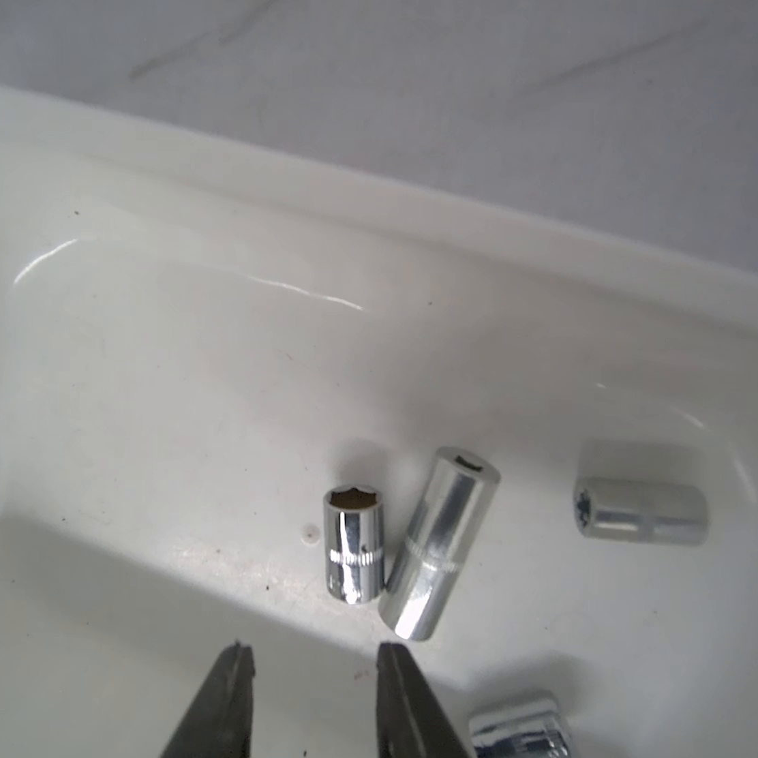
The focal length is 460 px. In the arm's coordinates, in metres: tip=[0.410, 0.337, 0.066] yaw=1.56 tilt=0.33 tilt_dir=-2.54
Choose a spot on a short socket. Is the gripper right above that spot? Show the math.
Short socket: at (352, 504)
Where the gripper would land: (344, 575)
Error right in the picture ≈ 0.002 m
Error up in the picture ≈ 0.021 m
Picture right, in the arm's axes = (cos(yaw), sin(yaw)) = (cos(1.56), sin(1.56)) = (0.011, 1.000)
Picture up, in the arm's axes = (-sin(yaw), cos(yaw)) = (-1.000, 0.011)
Move = error right × picture right + error up × picture up = 0.002 × (0.011, 1.000) + 0.021 × (-1.000, 0.011) = (-0.021, 0.002) m
Goal = tip + move = (0.410, 0.337) + (-0.021, 0.002) = (0.389, 0.339) m
Length of the move = √((-0.021)² + 0.002²) = 0.021 m
Lined up (within 0.02 m)? 0.021 ≥ 0.02, so no
